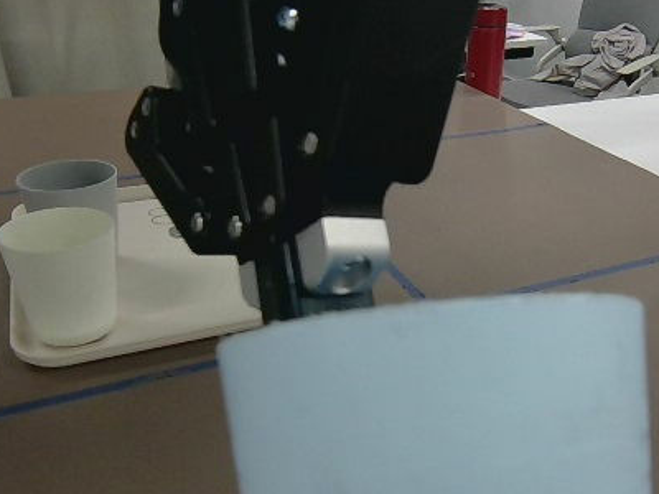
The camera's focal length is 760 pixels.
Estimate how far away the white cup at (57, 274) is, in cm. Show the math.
True size ≈ 10.0 cm
Edges: (52, 208), (64, 344)
Apparent size = √((64 − 52)² + (344 − 208)²) = 137 px
Depth = focal length × true size ÷ apparent size = 760 × 10.0 ÷ 137 = 55.5 cm
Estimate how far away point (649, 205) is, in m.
0.840
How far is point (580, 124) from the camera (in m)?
1.464
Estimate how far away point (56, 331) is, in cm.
54.2
